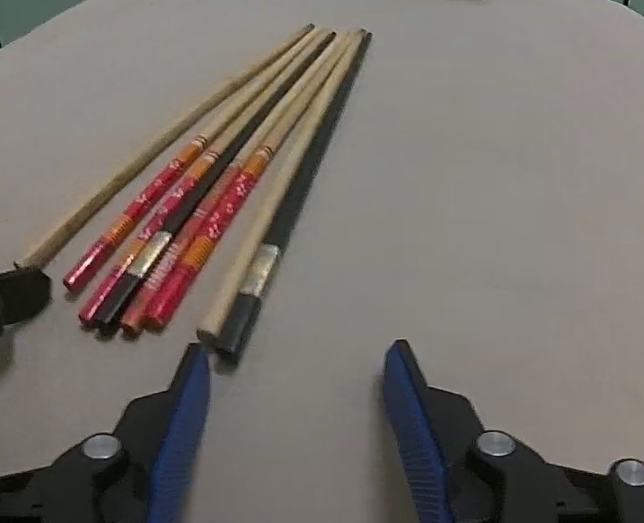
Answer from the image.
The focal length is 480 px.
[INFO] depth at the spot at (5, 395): 12.0 cm
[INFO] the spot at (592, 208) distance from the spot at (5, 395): 22.6 cm
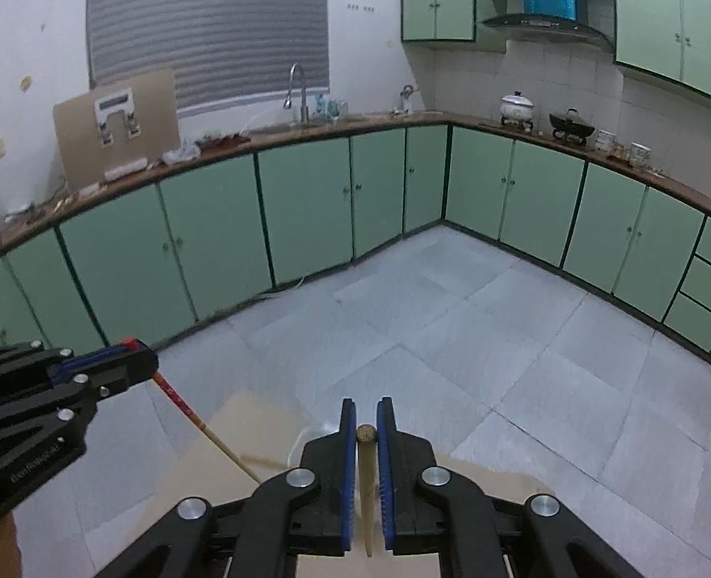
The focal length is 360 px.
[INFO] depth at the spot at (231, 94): 167.2 cm
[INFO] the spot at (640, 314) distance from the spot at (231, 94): 263.0 cm
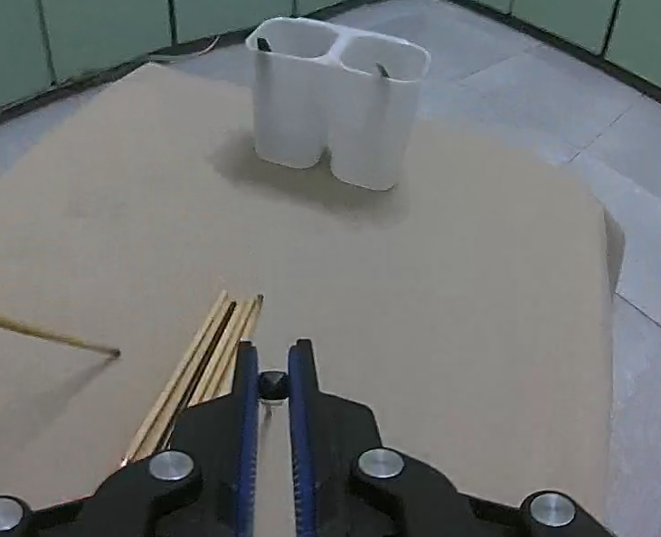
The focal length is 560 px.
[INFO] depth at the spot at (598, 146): 158.0 cm
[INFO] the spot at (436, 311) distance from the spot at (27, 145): 135.4 cm
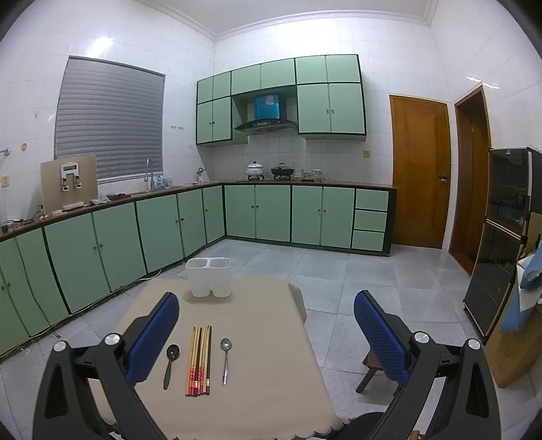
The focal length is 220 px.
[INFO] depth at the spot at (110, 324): 108.2 cm
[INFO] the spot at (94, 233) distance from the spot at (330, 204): 231.3 cm
